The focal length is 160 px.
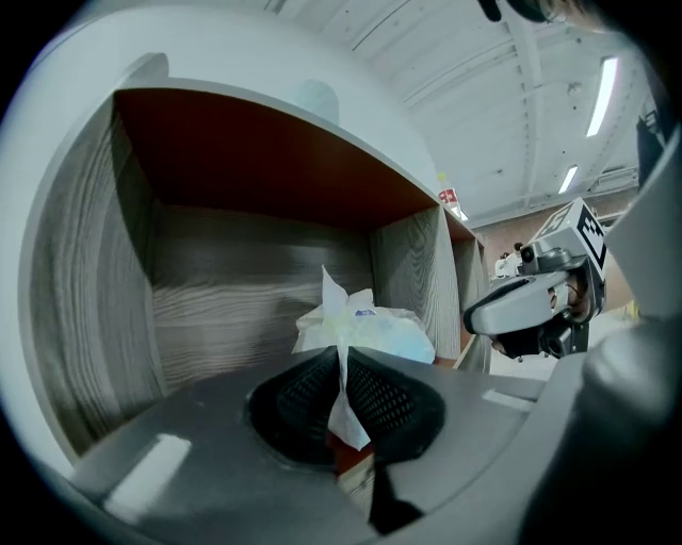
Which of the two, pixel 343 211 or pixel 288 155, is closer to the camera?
pixel 288 155

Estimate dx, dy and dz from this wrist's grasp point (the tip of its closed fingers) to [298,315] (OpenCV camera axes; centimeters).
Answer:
(-5.8, 0.3, 7.8)

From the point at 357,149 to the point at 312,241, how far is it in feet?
0.45

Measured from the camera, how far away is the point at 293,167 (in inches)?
4.35

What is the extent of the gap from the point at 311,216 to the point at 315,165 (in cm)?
9.4

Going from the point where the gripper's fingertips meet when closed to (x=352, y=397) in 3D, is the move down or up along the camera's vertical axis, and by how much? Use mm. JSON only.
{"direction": "down", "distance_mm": 35}

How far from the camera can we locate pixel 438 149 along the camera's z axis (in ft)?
5.95

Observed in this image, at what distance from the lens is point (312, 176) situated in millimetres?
124

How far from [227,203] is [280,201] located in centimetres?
5.8

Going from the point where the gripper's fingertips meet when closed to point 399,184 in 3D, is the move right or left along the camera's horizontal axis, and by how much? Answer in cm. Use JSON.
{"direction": "right", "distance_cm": 4.9}

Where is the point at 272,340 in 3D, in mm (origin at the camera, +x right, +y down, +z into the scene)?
(-76, 79, 164)

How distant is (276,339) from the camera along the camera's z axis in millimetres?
167

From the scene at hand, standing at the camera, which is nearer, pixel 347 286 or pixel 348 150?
pixel 348 150

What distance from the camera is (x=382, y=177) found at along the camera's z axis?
0.13 metres

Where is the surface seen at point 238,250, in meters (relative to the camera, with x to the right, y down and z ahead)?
(-0.110, -0.021, 0.157)

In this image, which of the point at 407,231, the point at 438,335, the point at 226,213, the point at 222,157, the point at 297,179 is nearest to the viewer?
the point at 222,157

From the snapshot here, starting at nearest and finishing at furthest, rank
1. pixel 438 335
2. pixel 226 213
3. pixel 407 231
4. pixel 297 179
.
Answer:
pixel 297 179, pixel 226 213, pixel 438 335, pixel 407 231

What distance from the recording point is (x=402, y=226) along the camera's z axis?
0.23 m

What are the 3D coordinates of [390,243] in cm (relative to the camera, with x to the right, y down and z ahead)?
(8.0, -4.2, 24.9)

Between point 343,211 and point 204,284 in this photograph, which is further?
point 343,211

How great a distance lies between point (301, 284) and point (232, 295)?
3.12 inches

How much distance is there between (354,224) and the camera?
24.0cm

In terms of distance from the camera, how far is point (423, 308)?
8.12 inches

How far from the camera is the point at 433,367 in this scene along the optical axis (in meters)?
0.06

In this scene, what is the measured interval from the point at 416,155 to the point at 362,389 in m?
0.82

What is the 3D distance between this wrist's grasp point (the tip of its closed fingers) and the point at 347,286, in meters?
0.13

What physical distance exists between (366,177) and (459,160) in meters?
3.15
